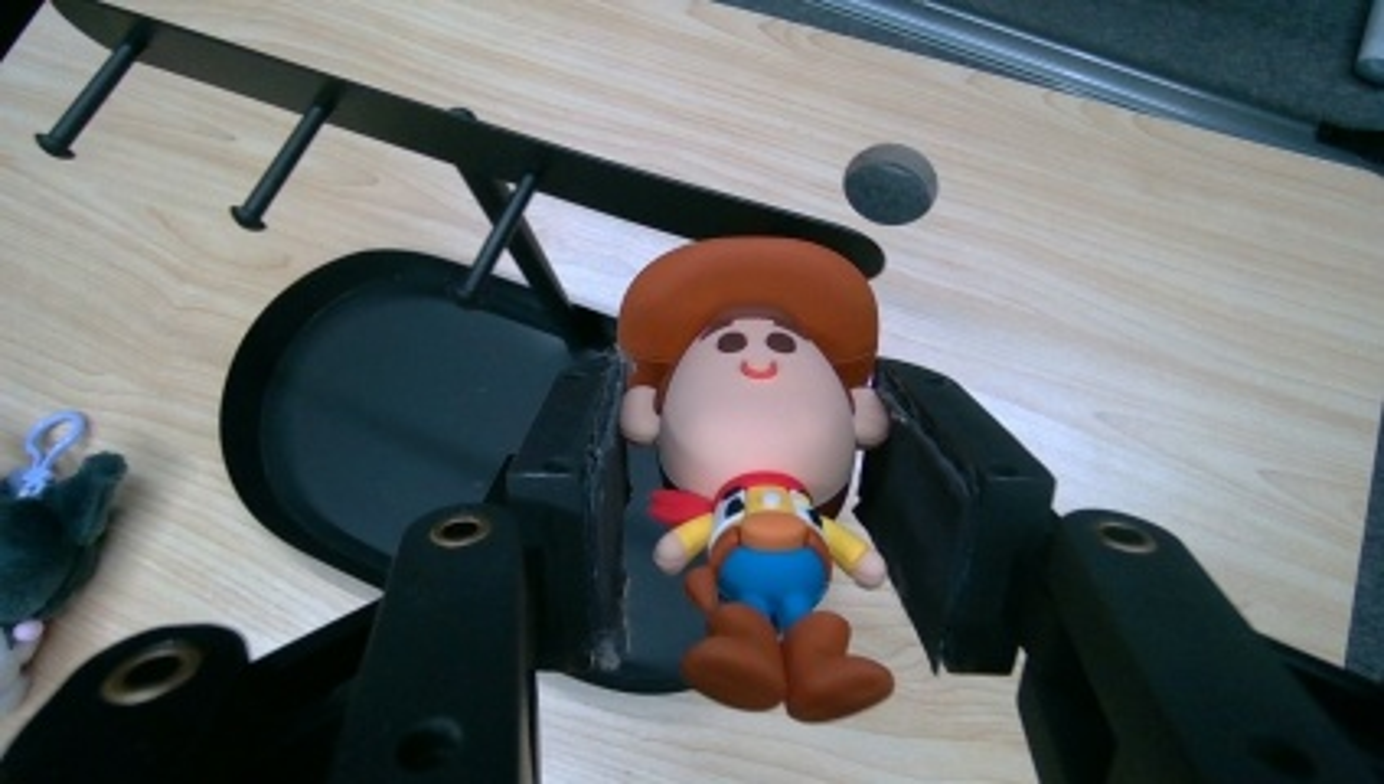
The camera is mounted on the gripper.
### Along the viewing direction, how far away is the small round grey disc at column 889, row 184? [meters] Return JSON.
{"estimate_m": 0.384}

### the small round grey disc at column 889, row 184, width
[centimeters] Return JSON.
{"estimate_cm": 5.0}

